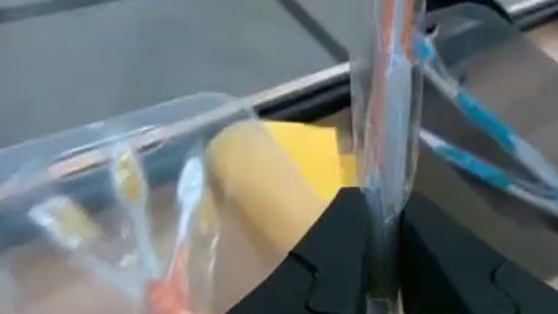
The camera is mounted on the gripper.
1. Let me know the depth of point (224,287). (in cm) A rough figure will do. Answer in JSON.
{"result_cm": 30}
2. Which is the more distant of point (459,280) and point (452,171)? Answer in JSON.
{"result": "point (452,171)"}
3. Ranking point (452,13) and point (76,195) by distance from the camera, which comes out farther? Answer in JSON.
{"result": "point (452,13)"}
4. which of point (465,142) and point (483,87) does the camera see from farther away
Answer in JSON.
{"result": "point (483,87)"}
